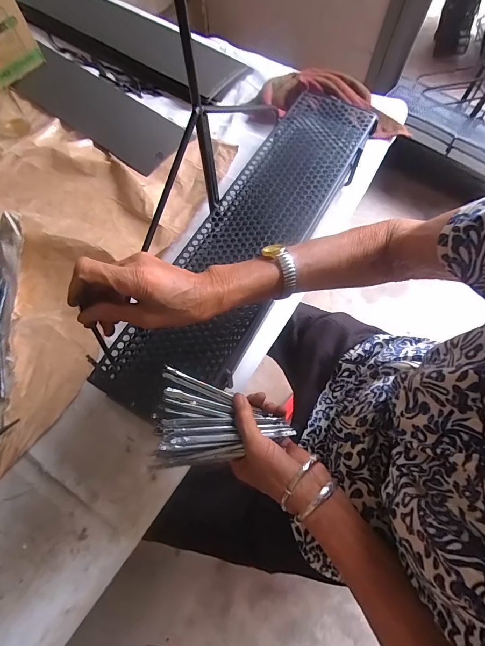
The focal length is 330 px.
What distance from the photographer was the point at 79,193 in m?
0.62

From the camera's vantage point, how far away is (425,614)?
10.62 inches

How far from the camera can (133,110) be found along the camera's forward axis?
73.5 cm

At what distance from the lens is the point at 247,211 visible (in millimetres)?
505

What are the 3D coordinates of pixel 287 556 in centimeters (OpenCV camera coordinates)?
(6.4, 33.0, 46.2)

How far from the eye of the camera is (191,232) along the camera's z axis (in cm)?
58.7

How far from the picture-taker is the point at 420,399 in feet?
0.98

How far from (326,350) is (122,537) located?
39.5cm

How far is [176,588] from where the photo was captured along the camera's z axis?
2.853ft

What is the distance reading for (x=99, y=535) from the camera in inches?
16.13

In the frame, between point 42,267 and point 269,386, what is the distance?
75.8 cm

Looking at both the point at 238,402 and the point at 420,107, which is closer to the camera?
the point at 238,402

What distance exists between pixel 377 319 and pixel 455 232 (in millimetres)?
984

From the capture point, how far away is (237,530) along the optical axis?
0.48 meters

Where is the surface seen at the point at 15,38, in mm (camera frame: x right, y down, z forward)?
(-475, -595, 683)

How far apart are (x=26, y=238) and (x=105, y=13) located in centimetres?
72.4

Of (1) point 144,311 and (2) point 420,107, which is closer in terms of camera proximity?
(1) point 144,311

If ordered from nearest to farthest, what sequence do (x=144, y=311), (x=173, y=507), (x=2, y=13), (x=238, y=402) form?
(x=144, y=311)
(x=238, y=402)
(x=173, y=507)
(x=2, y=13)

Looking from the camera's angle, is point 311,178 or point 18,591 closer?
point 18,591

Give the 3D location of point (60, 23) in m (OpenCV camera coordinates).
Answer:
(-0.457, -0.753, 0.821)

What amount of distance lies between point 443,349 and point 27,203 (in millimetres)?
720

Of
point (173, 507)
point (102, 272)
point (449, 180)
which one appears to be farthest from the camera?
point (449, 180)

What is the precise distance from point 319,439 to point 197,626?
2.428 ft
